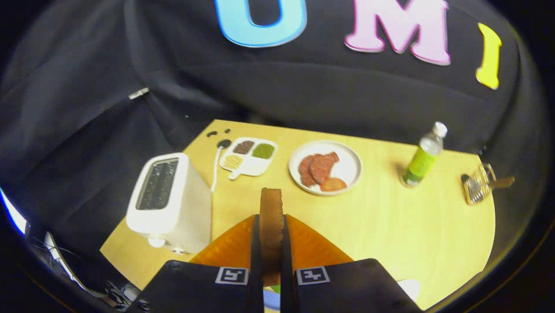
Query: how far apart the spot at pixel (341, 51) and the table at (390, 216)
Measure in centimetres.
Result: 52.9 cm
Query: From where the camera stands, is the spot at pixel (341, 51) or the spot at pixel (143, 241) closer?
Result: the spot at pixel (143, 241)
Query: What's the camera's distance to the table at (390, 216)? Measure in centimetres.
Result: 38.7 cm
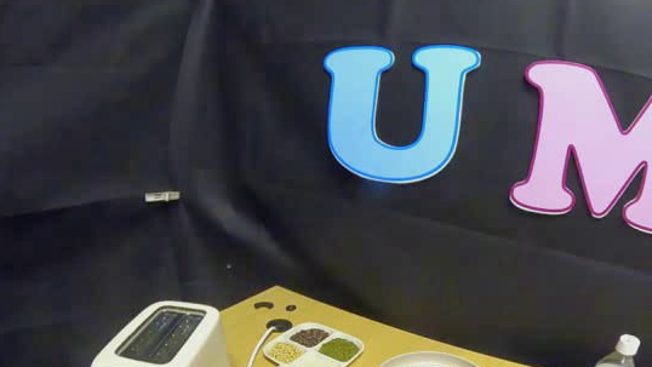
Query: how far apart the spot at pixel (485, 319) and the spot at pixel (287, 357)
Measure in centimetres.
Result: 39.8 cm
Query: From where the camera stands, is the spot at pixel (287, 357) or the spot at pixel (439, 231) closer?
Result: the spot at pixel (287, 357)
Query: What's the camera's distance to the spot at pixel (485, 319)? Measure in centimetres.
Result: 69.9 cm
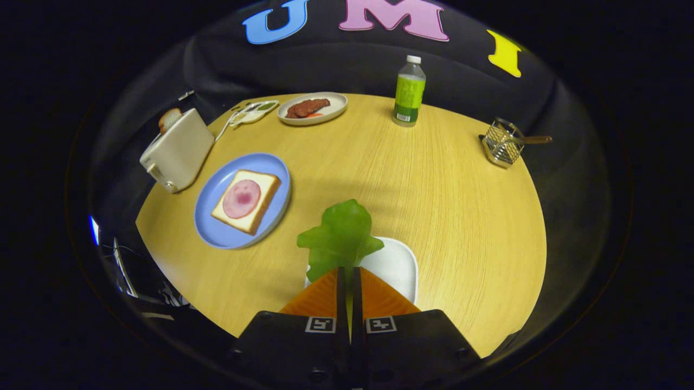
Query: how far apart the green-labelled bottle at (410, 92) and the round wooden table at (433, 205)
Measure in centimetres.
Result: 27.7 cm
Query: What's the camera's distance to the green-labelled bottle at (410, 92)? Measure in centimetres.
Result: 29.8 cm
